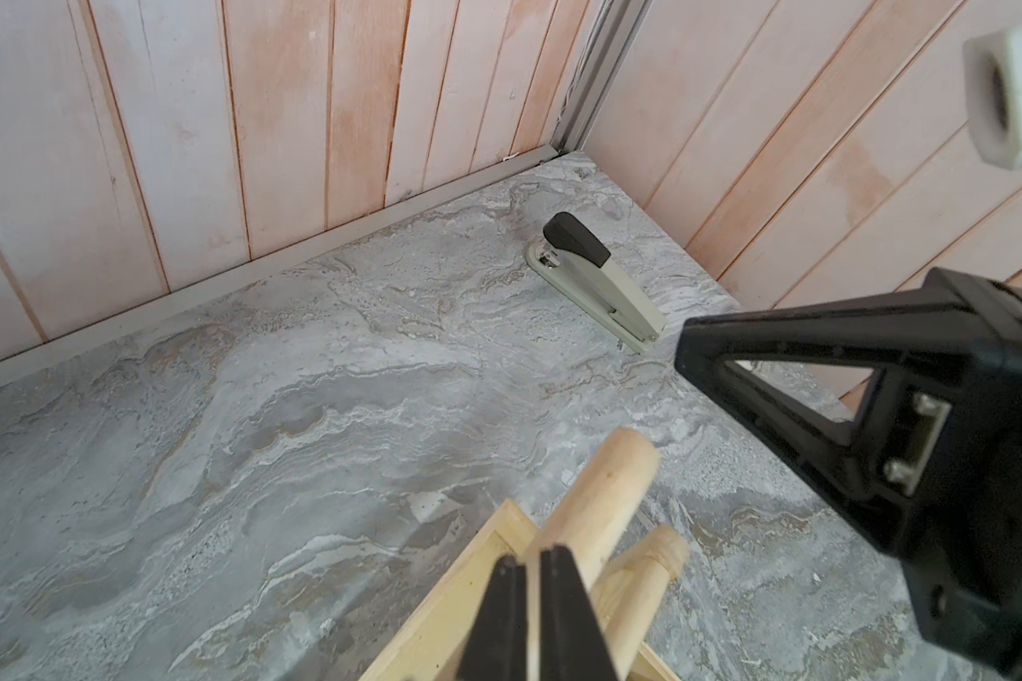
I need the width of the stapler at 596,278. In cm, please.
Answer: 5.6
Find the distance between the stapler at 596,278 and the camera. In cm, please.
Answer: 49.4
How much length does the stapler at 596,278 have in cm?
Answer: 14.0
